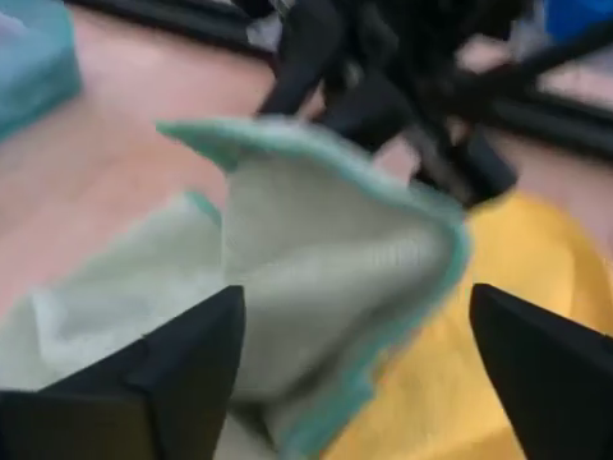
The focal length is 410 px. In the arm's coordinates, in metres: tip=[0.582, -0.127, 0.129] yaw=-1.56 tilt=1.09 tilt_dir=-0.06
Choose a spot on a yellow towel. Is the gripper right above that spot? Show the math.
Yellow towel: at (434, 417)
Going straight down, the gripper lands at: (311, 442)
Gap right in the picture ≈ 0.053 m
Gap up in the picture ≈ 0.004 m
Picture right, in the arm's axes = (cos(yaw), sin(yaw)) = (cos(-1.56), sin(-1.56)) = (0.011, -1.000)
Picture up, in the arm's axes = (-sin(yaw), cos(yaw)) = (1.000, 0.011)
Move = gap right × picture right + gap up × picture up = 0.053 × (0.011, -1.000) + 0.004 × (1.000, 0.011) = (0.005, -0.053) m
New position = tip + move = (0.582, -0.127) + (0.005, -0.053) = (0.587, -0.180) m
Distance to move = √(0.005² + (-0.053)²) = 0.053 m
Lined up (within 0.02 m)? 0.053 ≥ 0.02, so no
